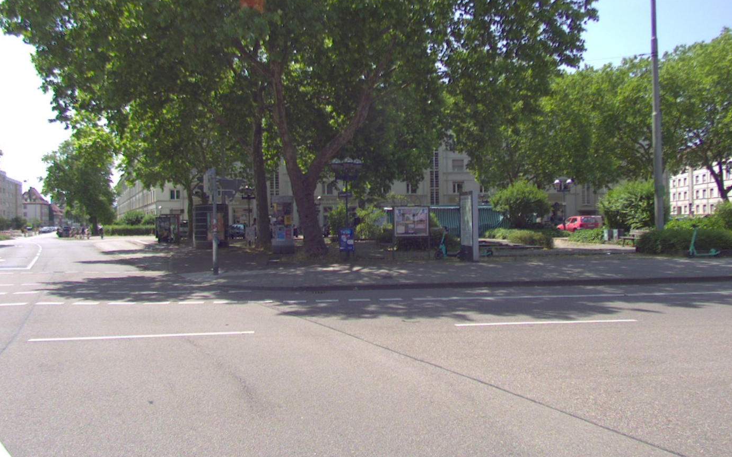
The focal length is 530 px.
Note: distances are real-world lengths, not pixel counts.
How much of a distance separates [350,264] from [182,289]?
724 centimetres

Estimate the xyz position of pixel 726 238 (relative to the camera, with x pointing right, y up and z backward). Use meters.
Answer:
(13.17, -0.36, -20.08)

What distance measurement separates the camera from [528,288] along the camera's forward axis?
13.7 meters

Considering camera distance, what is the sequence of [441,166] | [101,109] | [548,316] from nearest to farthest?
1. [548,316]
2. [101,109]
3. [441,166]

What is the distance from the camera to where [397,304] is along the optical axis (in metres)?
11.4

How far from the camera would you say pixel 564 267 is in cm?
1787

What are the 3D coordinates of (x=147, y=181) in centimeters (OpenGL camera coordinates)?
(-2026, 426, -4805)

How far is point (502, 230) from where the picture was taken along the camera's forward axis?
40.5 m

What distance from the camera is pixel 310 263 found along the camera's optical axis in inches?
846

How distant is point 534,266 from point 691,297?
647 centimetres

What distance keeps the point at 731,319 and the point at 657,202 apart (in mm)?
20019

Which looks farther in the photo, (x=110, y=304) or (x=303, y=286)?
(x=303, y=286)

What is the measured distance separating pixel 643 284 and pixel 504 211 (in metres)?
23.3

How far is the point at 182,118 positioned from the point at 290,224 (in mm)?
13023

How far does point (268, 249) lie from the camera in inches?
1128

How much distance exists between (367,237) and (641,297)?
25.2 metres

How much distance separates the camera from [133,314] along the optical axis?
9.64 meters

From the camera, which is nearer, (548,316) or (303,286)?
(548,316)

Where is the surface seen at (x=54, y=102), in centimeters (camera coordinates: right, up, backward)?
(-1691, 664, -2782)

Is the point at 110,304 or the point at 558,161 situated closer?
the point at 110,304

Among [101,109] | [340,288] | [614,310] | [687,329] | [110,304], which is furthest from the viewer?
[101,109]

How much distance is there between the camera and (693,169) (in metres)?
66.8

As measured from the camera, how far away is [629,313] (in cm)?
985
